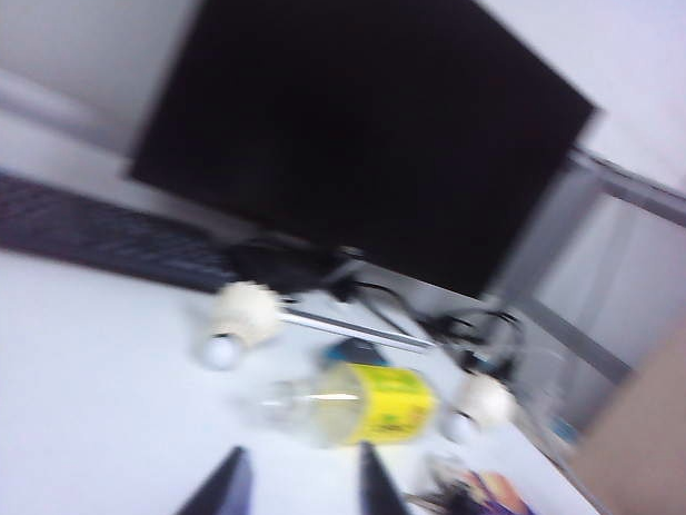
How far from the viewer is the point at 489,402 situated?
0.528 metres

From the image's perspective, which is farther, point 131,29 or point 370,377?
point 131,29

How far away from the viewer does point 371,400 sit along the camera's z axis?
0.400m

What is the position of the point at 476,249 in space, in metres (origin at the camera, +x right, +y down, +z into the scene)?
(0.195, -0.011, 0.734)

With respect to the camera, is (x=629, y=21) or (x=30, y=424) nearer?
(x=30, y=424)

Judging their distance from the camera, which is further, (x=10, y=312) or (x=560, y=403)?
(x=560, y=403)

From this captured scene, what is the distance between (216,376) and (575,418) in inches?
26.33

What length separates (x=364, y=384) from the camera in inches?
16.08

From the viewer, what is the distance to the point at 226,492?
81 millimetres

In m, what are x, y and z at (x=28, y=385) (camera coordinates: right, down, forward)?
(-0.193, 0.078, 0.316)

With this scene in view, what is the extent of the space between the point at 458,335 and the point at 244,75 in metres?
0.593

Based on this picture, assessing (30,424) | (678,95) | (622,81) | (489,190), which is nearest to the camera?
(30,424)

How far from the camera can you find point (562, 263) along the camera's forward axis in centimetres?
95.4

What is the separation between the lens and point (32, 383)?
1.047ft

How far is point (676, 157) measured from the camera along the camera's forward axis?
1.058 m

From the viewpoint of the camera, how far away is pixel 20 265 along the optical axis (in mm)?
421

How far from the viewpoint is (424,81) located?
56.6 cm

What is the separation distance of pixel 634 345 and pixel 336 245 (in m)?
0.532

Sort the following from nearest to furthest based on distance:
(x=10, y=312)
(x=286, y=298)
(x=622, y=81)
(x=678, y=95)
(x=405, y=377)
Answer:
(x=10, y=312)
(x=405, y=377)
(x=286, y=298)
(x=622, y=81)
(x=678, y=95)

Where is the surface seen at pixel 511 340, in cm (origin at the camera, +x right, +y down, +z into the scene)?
(31.5, 15.6, 93.6)

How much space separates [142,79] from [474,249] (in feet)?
1.573

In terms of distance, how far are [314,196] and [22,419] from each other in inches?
14.24

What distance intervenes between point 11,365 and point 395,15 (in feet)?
1.491
